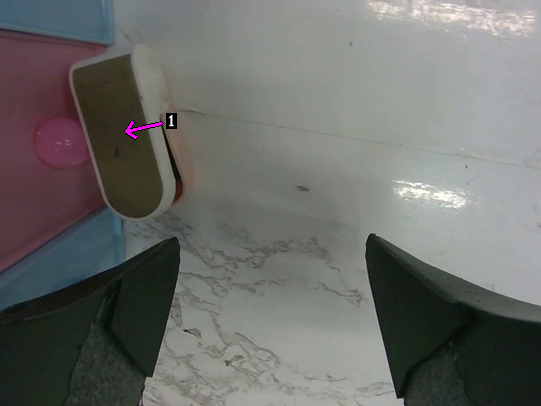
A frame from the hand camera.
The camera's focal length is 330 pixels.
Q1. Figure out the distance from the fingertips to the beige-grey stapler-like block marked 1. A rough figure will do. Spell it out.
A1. Eight centimetres.

